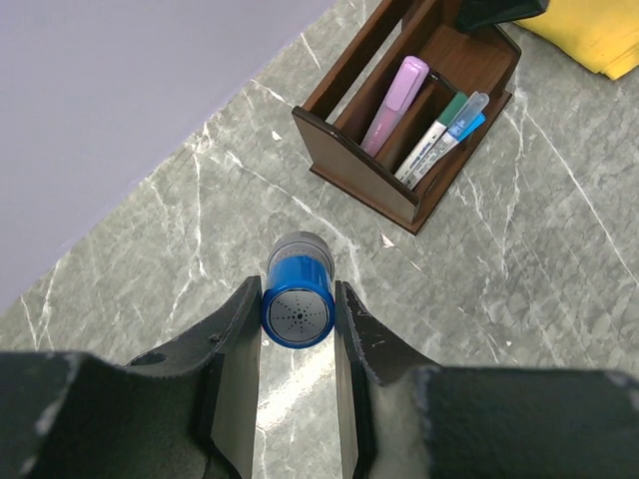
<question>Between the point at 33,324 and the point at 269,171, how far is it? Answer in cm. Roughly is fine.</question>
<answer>36 cm</answer>
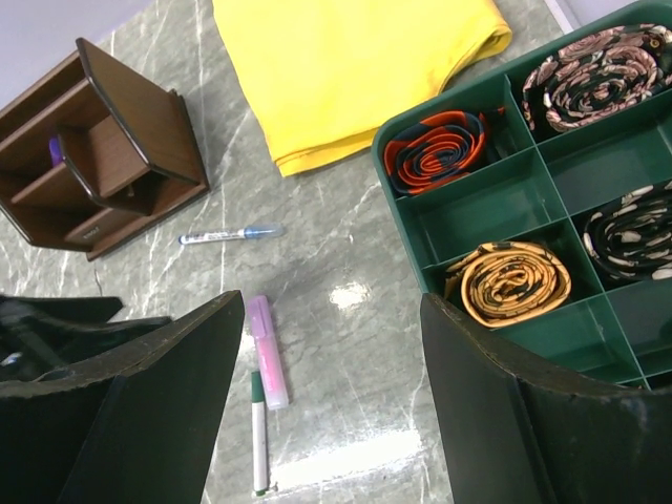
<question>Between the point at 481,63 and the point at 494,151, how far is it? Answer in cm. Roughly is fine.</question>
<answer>11 cm</answer>
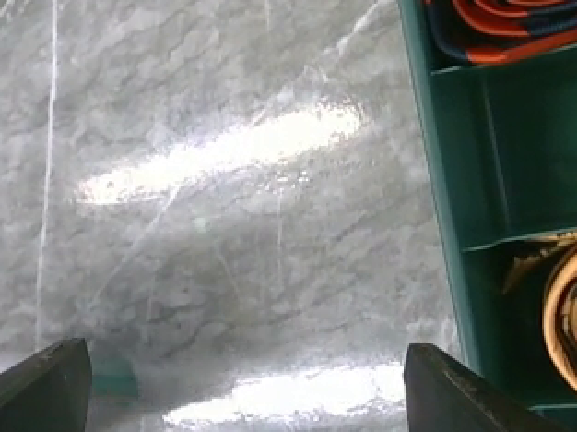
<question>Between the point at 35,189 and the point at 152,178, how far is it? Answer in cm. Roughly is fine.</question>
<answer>8 cm</answer>
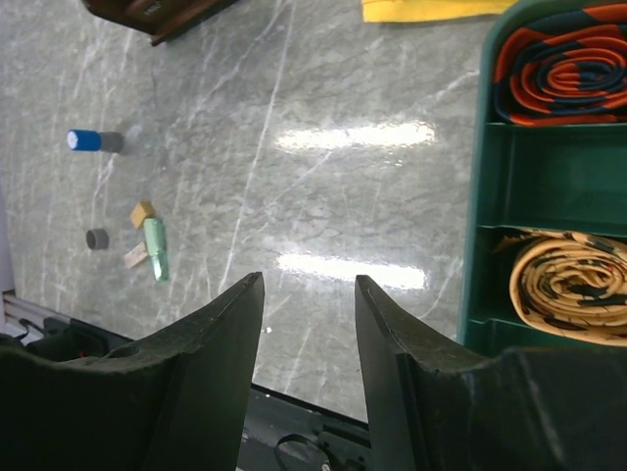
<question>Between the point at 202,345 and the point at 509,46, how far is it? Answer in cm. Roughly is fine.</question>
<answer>23 cm</answer>
